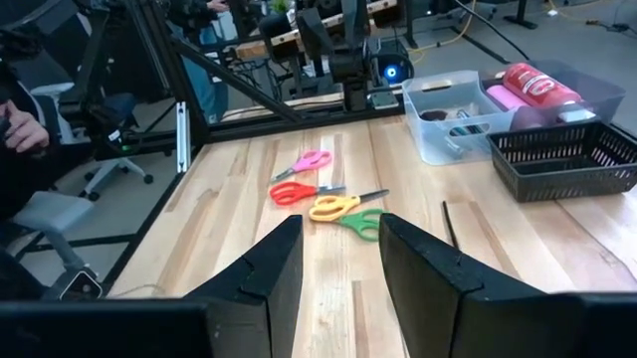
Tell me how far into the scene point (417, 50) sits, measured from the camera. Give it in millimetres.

Point (417, 50) sits about 3780 mm away.

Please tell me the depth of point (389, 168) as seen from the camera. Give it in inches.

Point (389, 168) sits about 21.3 in away.

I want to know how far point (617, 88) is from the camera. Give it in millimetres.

460 mm or so.

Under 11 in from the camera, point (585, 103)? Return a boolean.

false

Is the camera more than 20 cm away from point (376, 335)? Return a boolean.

true

